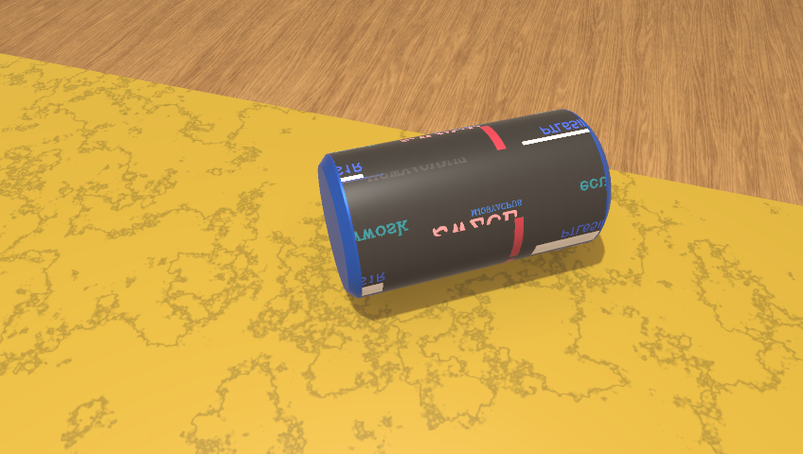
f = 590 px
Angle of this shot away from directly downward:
44°
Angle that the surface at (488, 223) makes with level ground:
66°
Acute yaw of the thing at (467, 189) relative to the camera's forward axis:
73°
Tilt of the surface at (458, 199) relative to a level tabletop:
43°
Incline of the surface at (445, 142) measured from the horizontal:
9°
